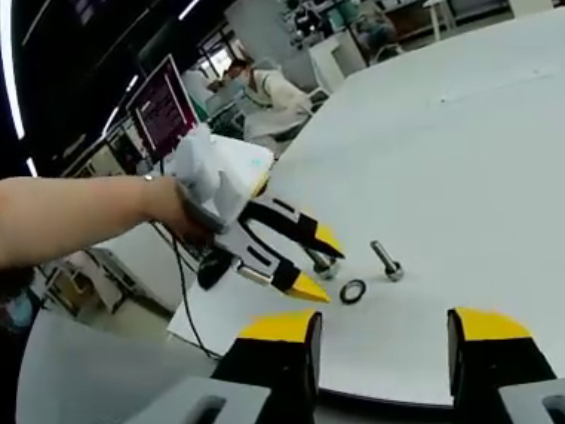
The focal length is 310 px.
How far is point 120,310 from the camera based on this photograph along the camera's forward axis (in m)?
3.248

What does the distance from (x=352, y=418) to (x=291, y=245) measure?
0.318m

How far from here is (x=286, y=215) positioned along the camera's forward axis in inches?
12.96

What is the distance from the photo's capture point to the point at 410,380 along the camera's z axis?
240 mm

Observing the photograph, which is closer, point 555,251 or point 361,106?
point 555,251

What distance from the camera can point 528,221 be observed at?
259mm

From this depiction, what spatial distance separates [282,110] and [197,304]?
2.176m

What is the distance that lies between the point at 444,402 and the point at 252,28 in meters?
6.065

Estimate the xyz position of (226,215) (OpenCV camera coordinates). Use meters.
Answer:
(-0.047, 0.004, 0.256)

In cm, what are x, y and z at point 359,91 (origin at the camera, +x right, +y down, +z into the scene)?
(25.0, -41.0, 98.3)

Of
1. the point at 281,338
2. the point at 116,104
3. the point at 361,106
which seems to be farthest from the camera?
the point at 116,104

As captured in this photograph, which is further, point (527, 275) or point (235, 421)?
point (527, 275)

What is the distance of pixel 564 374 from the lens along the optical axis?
14.3 cm

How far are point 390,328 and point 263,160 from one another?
208 mm

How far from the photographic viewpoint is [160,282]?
2.044m

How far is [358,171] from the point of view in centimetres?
57.9

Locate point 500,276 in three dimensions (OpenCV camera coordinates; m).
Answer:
(0.204, 0.070, 0.246)

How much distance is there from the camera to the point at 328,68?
132.61 inches

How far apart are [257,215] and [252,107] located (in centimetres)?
252.0

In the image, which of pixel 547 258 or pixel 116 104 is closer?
pixel 547 258

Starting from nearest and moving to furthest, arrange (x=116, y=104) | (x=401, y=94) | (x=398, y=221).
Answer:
(x=398, y=221)
(x=401, y=94)
(x=116, y=104)

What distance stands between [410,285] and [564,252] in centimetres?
17.0

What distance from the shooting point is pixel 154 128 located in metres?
0.889
